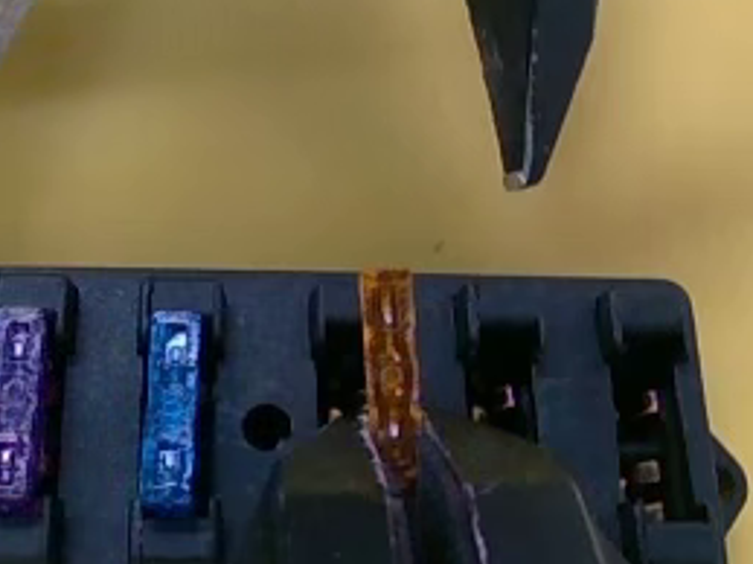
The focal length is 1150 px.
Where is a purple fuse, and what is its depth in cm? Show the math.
Position in the image: (18, 376)
Edges: (9, 516), (19, 310)
Apparent size = √((19 - 9)² + (516 - 310)²) = 206 px
True size ≈ 2.1 cm
Depth = focal length · true size / apparent size = 1150 · 2.1 / 206 = 11.7 cm
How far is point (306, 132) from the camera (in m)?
0.160
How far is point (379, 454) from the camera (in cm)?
9.0
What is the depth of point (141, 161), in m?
0.156
